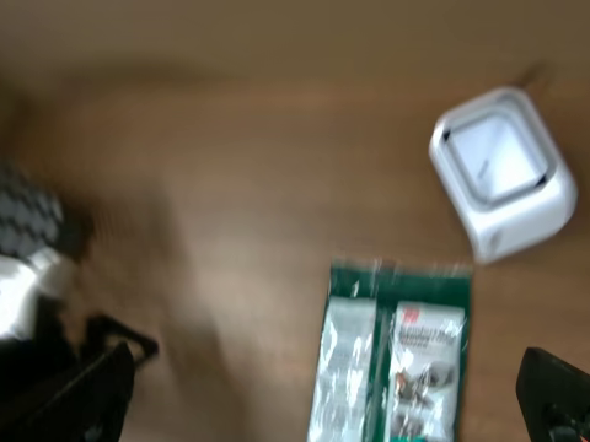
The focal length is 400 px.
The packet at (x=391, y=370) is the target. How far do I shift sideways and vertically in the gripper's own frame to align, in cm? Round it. The gripper should go 6 cm right and 21 cm down.
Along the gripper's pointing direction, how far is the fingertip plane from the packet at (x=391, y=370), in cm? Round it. Something like 21 cm.
